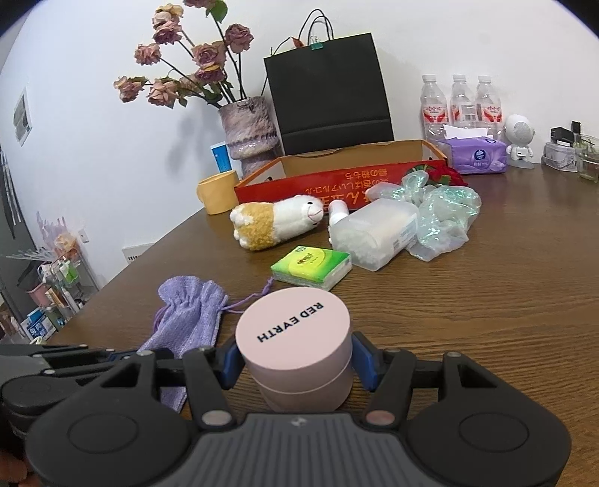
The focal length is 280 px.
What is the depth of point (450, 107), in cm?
50.5
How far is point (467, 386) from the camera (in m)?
0.073
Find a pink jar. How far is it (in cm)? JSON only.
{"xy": [296, 348], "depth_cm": 10.7}
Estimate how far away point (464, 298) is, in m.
0.202
